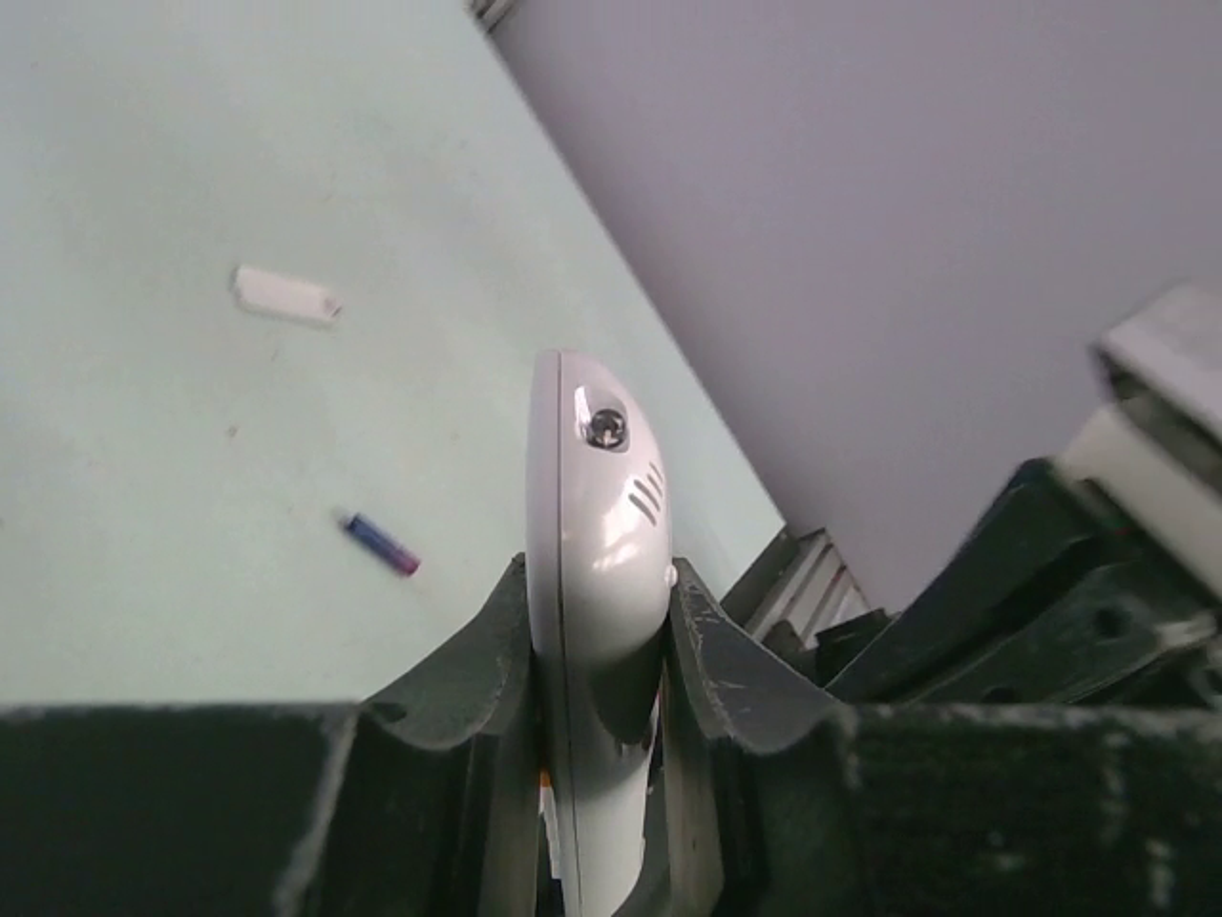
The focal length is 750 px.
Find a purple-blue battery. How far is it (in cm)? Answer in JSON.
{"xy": [358, 526], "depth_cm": 38.9}
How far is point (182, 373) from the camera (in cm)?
35.8
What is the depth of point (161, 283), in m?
0.372
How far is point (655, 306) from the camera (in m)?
0.890
